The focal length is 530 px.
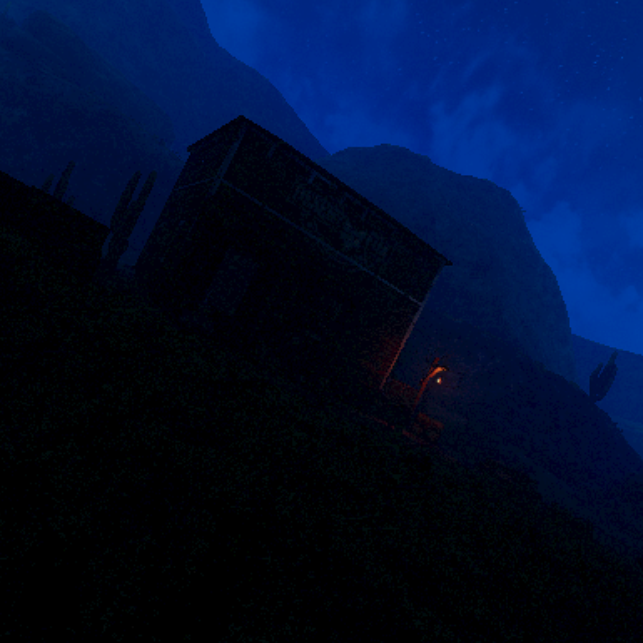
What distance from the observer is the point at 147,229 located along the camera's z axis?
4421cm

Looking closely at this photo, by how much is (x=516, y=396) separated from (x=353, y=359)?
62.8 ft

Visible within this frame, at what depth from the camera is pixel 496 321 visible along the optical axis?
48.7m

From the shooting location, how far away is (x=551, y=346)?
58451 millimetres

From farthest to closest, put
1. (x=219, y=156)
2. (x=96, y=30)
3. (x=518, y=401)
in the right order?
1. (x=96, y=30)
2. (x=518, y=401)
3. (x=219, y=156)

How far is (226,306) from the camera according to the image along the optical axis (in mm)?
26189

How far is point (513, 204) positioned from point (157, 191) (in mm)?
46523

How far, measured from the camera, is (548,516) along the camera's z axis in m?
15.8

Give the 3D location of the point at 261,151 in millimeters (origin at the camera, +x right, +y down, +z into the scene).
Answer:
(-2137, -5884, 18852)

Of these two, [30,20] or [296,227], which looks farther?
[30,20]

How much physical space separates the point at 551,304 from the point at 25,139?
54.7 meters

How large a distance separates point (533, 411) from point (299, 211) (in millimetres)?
23954

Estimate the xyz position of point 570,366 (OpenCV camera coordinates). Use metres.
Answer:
(27.98, 5.22, 61.96)

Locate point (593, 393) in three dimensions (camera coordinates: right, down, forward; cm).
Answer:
(2056, 554, 4157)

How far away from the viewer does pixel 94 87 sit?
54229 millimetres

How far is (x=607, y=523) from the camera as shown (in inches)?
1048

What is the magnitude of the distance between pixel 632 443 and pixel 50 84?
7428 cm

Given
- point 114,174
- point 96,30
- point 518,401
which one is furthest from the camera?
point 96,30

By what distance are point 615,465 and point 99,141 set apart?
153ft

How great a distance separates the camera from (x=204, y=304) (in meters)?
15.9

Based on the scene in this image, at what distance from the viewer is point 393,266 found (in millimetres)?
22022

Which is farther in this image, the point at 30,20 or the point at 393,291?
the point at 30,20

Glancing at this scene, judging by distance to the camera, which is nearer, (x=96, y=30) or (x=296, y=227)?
(x=296, y=227)
